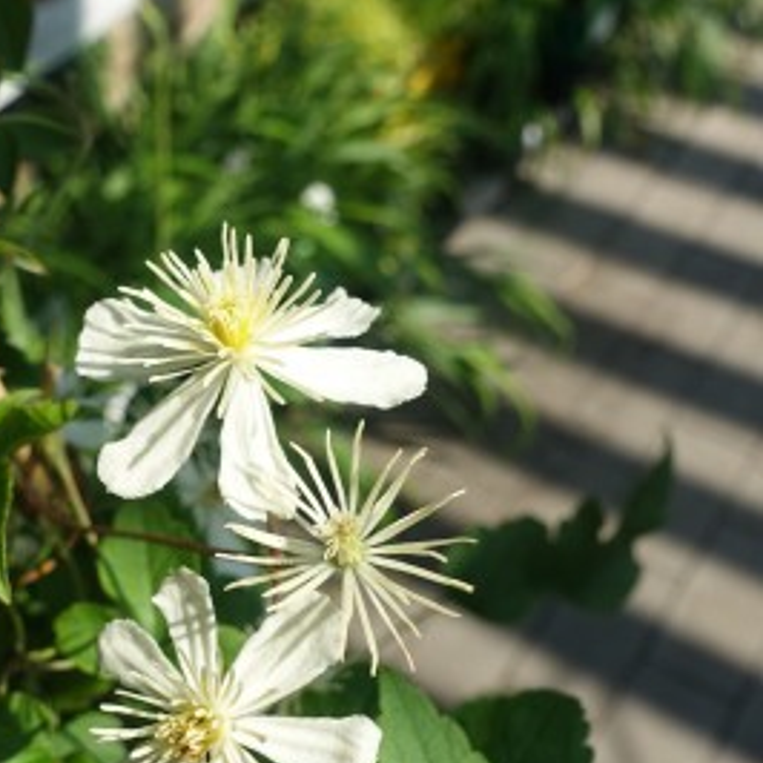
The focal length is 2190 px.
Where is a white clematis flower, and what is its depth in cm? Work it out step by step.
Position in the image: (230, 368)
Edges: (78, 371), (414, 359)
Span in pixels = √((414 - 78)² + (371 - 359)²) = 336 px
True span ≈ 4.8 cm
Depth = focal length · true span / span in pixels = 2190 · 4.8 / 336 = 31.3 cm
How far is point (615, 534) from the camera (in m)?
0.429
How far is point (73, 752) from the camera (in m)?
0.348
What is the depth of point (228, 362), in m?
0.314
